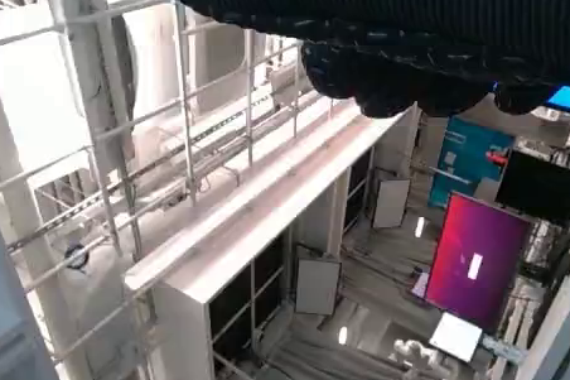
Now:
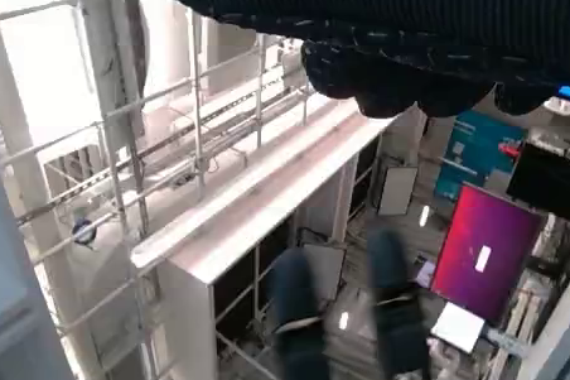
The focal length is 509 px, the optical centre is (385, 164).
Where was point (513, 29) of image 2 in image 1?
on the gripper
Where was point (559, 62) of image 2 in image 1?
on the gripper
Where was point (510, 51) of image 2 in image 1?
on the gripper
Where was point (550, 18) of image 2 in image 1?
on the gripper
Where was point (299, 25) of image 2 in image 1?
on the gripper
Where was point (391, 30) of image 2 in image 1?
on the gripper
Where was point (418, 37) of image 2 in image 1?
on the gripper
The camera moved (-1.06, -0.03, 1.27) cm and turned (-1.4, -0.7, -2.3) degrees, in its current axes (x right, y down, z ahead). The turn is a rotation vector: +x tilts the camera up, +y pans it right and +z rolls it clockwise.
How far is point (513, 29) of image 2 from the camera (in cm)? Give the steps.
Same point in image 1: it moves with the camera, so can't triangulate
Depth ≈ 6.2 cm
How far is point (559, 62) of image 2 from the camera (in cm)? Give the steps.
Same point in image 1: it moves with the camera, so can't triangulate
Depth ≈ 6.2 cm
